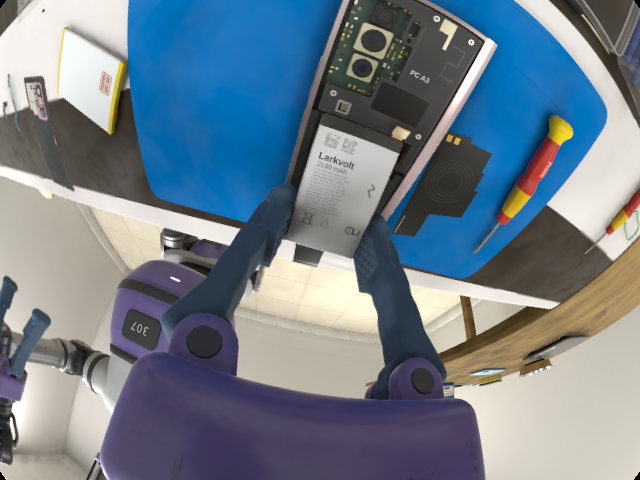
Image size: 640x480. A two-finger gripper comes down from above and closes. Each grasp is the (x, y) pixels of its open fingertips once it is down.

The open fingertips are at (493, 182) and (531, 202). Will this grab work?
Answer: Yes

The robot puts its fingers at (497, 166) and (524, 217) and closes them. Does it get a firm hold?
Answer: Yes

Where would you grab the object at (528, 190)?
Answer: [[489, 177], [539, 199]]

